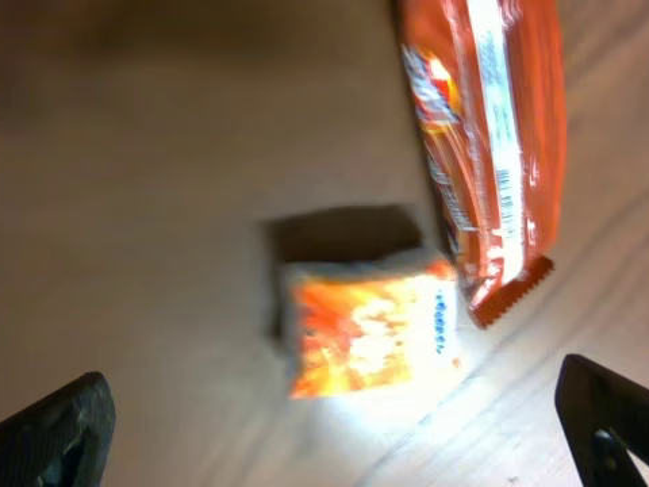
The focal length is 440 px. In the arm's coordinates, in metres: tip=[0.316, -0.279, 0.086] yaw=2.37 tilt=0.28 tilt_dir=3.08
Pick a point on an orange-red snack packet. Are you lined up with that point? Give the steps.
Orange-red snack packet: at (483, 61)
Spot straight below the gripper: (281, 281)
Gap right in the picture ≈ 0.076 m
Gap up in the picture ≈ 0.082 m
Picture right, in the arm's axes = (cos(yaw), sin(yaw)) = (cos(2.37), sin(2.37)) = (-0.717, 0.697)
Picture up, in the arm's axes = (-sin(yaw), cos(yaw)) = (-0.697, -0.717)
Move = gap right × picture right + gap up × picture up = 0.076 × (-0.717, 0.697) + 0.082 × (-0.697, -0.717) = (-0.112, -0.006) m
Target = tip + move = (0.316, -0.279) + (-0.112, -0.006) = (0.204, -0.285) m
Distance to move = √((-0.112)² + (-0.006)²) = 0.112 m
Lined up (within 0.02 m)? 0.112 ≥ 0.02, so no
